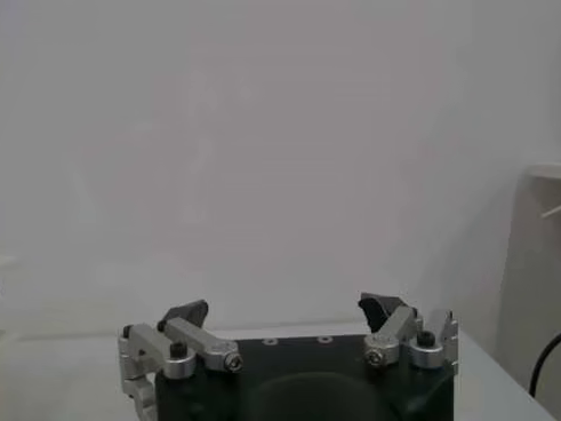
The spot at (467, 366) and the spot at (386, 88): which one is nearer to the camera?
The spot at (467, 366)

Guess how far the spot at (350, 108) is from the lens.
56.0 cm

How much distance separates the camera from the spot at (261, 230)?
58.1 cm

If I'm looking through this camera, how far away is the spot at (368, 230)?
59.6 cm

Along the viewing direction, how far away is the spot at (416, 140)?
57.7 cm

Give me the range from the camera to the spot at (374, 221).
59.4 cm

Between the spot at (467, 366) and the spot at (350, 108), what's the distance?
38.0 cm

Determine the distance from the spot at (386, 88) to the spot at (368, 230).
21.2 cm

